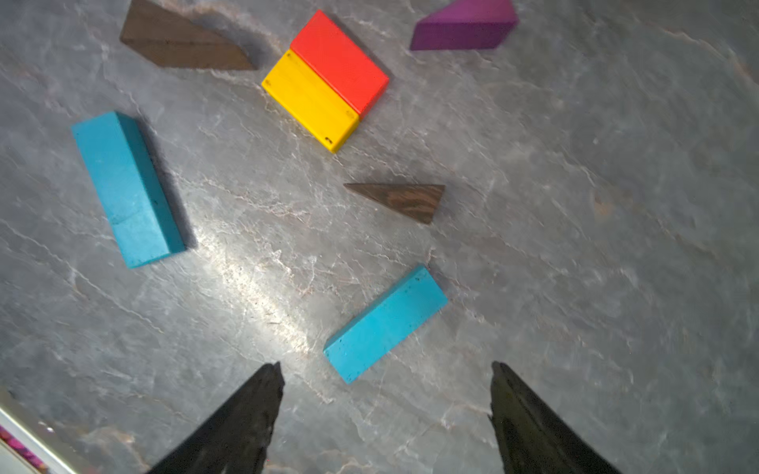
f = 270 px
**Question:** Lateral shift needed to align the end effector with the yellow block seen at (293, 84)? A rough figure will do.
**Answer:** left: 6 centimetres

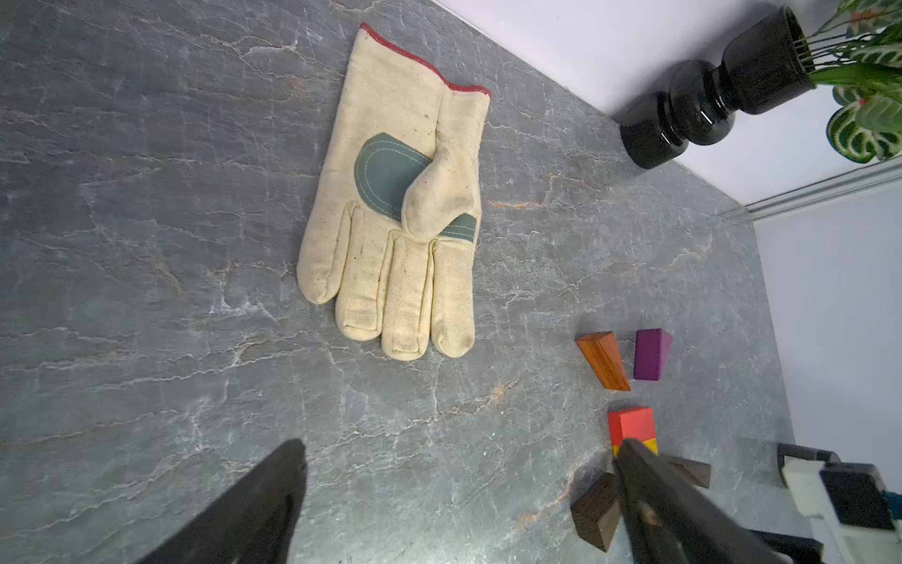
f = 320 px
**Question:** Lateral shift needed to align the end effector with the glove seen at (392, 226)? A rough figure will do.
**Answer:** left: 5 centimetres

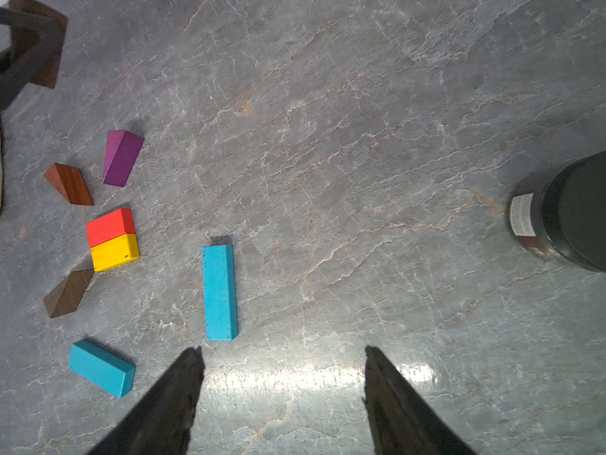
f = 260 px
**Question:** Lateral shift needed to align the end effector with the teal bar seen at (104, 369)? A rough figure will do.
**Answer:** left: 21 centimetres

